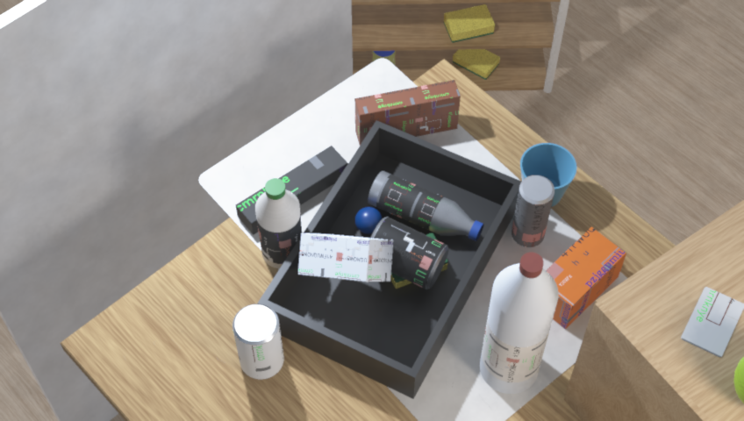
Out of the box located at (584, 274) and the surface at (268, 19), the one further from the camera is the surface at (268, 19).
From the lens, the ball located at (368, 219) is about one hundred ninety-one centimetres away.
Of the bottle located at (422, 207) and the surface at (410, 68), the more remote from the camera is the surface at (410, 68).
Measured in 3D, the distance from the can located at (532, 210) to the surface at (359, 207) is thirty centimetres.
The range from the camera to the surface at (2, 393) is two hundred seventy-five centimetres.
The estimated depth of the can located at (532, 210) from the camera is one hundred eighty-four centimetres.
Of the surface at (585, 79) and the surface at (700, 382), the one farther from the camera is the surface at (585, 79).
